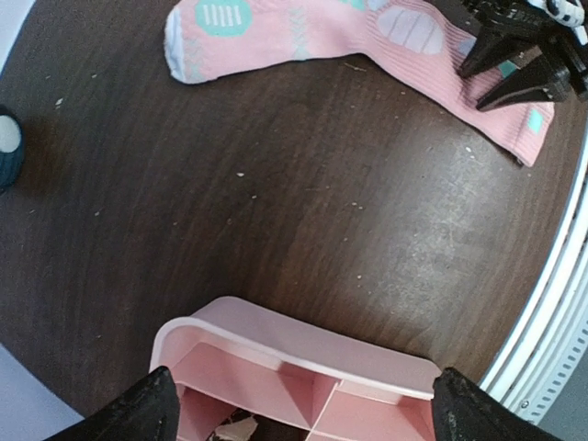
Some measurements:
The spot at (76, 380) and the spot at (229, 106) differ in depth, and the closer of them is the spot at (229, 106).
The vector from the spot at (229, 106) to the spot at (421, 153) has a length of 164 millimeters.
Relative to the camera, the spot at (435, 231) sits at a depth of 240 millimeters.
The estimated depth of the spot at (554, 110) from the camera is 221 millimeters.
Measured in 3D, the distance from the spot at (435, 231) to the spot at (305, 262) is 110 millimeters.
